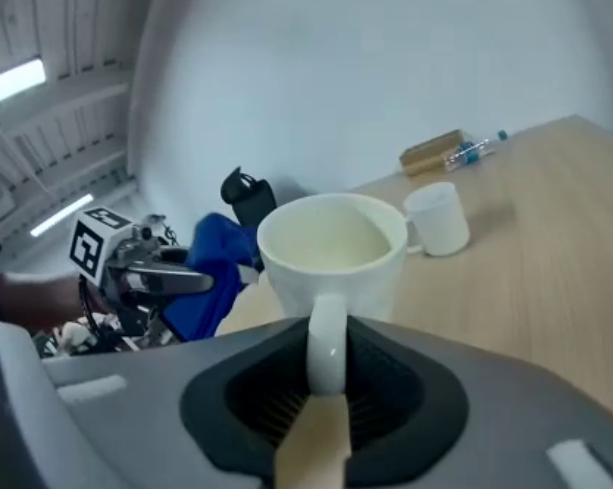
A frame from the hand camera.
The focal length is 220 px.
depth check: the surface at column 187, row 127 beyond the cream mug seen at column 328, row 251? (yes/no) Yes.
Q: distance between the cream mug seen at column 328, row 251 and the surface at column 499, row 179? 48.6cm
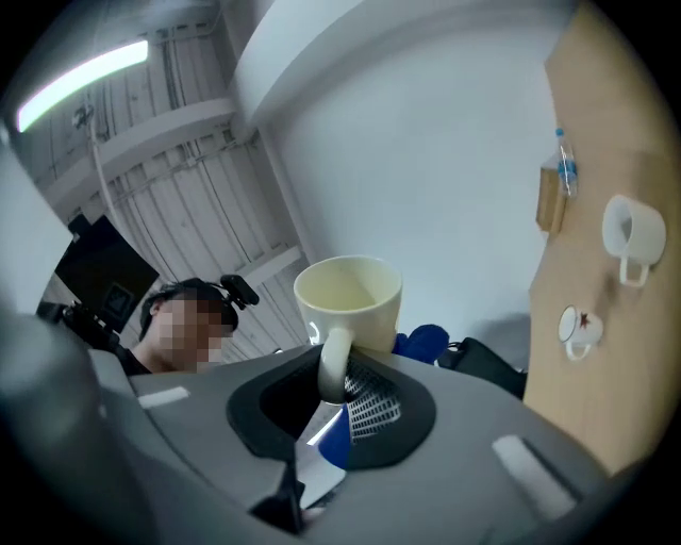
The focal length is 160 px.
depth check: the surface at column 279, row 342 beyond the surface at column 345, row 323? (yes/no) Yes.
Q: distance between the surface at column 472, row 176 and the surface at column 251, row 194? 187.4cm
